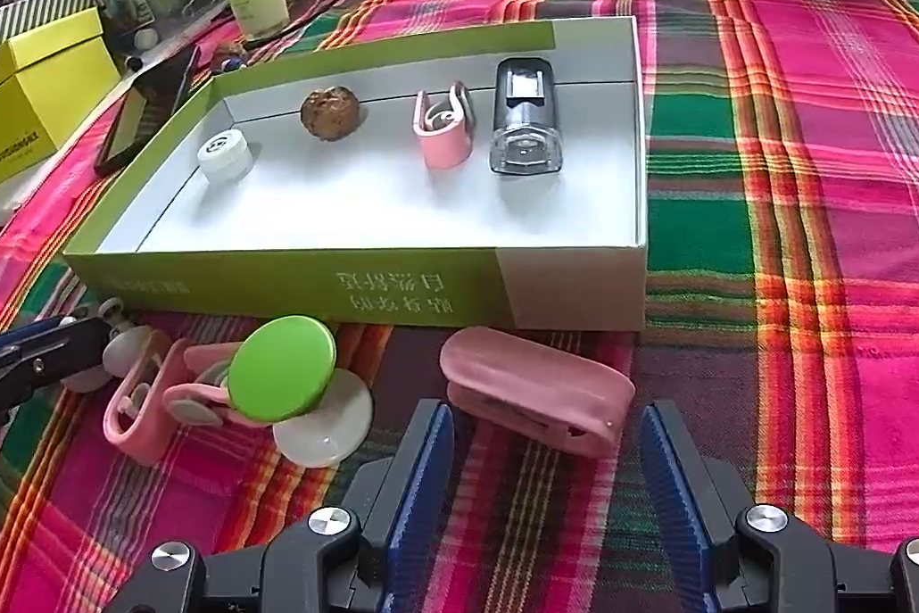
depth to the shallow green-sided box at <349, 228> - 206 millimetres
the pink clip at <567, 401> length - 47 millimetres
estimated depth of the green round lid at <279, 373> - 130 millimetres
